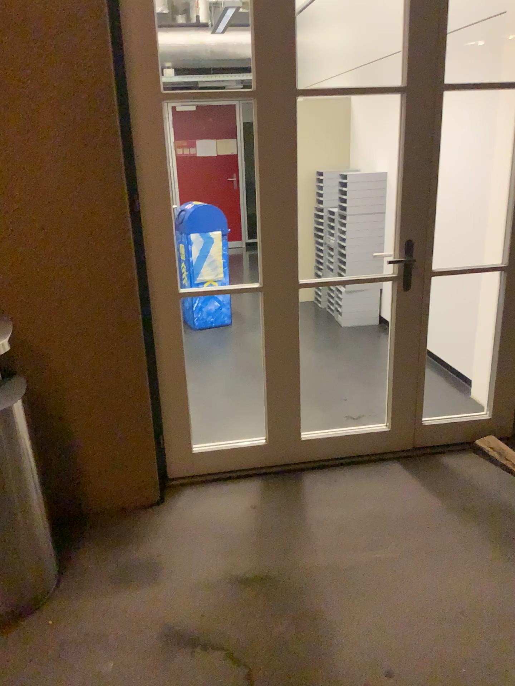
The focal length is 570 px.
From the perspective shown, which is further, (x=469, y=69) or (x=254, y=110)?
(x=469, y=69)

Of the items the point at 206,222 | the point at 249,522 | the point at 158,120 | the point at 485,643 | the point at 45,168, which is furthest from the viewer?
the point at 206,222

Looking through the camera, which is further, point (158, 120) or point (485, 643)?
point (158, 120)

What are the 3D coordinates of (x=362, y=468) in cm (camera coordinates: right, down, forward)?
(51, 65, 278)

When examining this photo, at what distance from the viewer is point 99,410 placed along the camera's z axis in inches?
94.6

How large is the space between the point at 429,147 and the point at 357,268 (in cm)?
231

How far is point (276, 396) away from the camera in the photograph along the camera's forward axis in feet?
8.81

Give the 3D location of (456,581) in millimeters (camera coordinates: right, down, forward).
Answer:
(709, 875, 2031)

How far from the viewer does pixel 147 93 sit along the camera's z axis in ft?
7.19

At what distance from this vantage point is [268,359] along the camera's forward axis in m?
2.61

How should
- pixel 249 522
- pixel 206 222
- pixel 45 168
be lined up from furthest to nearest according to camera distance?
pixel 206 222, pixel 249 522, pixel 45 168

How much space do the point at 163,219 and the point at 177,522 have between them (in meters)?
1.29

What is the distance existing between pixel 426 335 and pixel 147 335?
6.70ft

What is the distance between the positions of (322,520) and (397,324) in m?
0.95

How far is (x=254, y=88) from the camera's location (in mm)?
2266

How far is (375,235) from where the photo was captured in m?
4.61

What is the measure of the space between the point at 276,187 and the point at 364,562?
1.52 meters

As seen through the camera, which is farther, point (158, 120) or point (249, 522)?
point (249, 522)

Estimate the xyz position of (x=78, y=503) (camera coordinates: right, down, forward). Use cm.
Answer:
(-79, 74, 253)

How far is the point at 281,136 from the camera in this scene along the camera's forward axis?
2303mm

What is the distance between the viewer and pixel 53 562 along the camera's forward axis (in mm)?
2154

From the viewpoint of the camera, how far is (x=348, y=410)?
304 centimetres

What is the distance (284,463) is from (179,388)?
63 cm
